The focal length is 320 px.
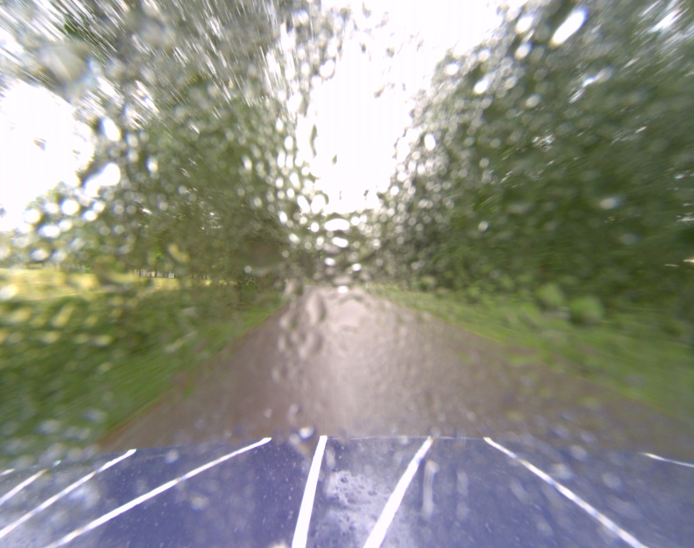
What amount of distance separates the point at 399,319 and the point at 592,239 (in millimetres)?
7626

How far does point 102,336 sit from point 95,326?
1.04 metres

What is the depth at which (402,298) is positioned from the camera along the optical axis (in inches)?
643

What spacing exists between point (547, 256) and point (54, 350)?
50.0 feet

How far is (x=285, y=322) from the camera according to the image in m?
11.3

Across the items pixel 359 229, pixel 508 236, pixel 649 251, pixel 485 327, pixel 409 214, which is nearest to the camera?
pixel 485 327

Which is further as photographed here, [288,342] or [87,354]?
[288,342]

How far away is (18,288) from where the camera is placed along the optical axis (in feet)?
51.6

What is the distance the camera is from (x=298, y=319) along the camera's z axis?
11.7 m

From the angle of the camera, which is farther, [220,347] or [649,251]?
[649,251]

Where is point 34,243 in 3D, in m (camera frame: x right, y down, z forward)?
(-57.11, -5.52, 54.21)

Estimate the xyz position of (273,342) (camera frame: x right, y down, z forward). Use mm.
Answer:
(-1886, 1733, 7903)

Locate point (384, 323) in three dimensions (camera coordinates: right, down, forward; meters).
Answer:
(1.22, 1.67, 10.82)

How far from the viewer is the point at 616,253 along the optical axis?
1239 cm

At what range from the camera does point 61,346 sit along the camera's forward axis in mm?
5848

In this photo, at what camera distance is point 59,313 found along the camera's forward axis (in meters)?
7.05

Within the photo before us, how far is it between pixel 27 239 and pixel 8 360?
72174 millimetres

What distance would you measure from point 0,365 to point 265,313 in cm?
1115

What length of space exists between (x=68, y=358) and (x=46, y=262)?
8930cm

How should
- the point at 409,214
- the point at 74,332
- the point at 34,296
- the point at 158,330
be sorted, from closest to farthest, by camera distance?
1. the point at 74,332
2. the point at 158,330
3. the point at 34,296
4. the point at 409,214

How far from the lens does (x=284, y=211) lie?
13.3 metres

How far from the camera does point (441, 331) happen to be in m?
9.66

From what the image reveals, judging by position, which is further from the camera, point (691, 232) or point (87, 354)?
point (691, 232)
